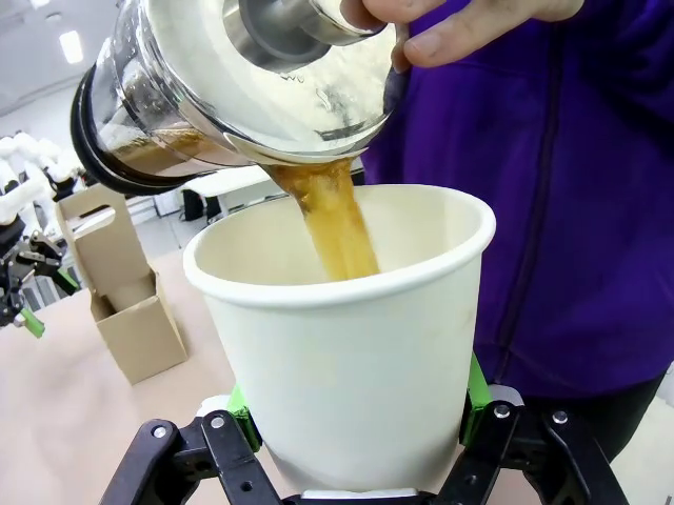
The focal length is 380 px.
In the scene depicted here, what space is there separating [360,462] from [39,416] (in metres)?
0.48

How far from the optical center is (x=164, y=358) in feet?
1.34

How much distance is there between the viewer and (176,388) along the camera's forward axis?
37.5cm

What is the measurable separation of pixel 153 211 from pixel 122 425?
584.5cm

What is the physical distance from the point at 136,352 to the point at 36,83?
5.66 meters

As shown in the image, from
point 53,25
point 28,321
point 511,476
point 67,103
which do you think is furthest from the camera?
point 67,103

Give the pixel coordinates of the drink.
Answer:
[332,226]

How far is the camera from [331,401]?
0.252ft

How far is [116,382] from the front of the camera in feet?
1.31

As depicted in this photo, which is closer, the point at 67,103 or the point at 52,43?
the point at 52,43

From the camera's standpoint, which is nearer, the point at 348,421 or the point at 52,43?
the point at 348,421

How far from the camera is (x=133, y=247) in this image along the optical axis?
0.43 metres

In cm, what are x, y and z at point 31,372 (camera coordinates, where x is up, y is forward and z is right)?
(-17.5, 44.3, -47.8)

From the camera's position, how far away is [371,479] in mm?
90

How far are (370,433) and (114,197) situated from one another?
44.2 centimetres

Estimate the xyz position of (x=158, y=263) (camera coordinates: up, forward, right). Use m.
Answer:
(-0.005, 0.762, -0.382)

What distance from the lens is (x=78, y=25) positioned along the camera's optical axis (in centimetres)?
257.9

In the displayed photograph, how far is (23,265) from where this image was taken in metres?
0.37
